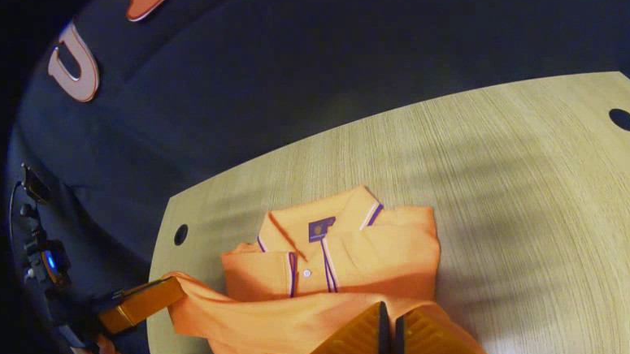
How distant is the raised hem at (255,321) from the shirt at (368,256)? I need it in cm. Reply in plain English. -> Taking depth into account, the shirt at (368,256) and the raised hem at (255,321) are 12.9 cm apart.
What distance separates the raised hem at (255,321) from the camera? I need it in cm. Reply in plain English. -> The raised hem at (255,321) sits 19.8 cm from the camera.
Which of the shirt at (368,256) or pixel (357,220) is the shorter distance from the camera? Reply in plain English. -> Checking the shirt at (368,256) against pixel (357,220), the one with less depth is the shirt at (368,256).
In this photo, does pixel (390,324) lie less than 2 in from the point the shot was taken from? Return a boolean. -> false
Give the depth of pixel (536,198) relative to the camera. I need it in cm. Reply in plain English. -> From the lens, pixel (536,198) is about 19.0 cm away.
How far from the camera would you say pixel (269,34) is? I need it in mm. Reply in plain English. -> From the lens, pixel (269,34) is about 283 mm away.
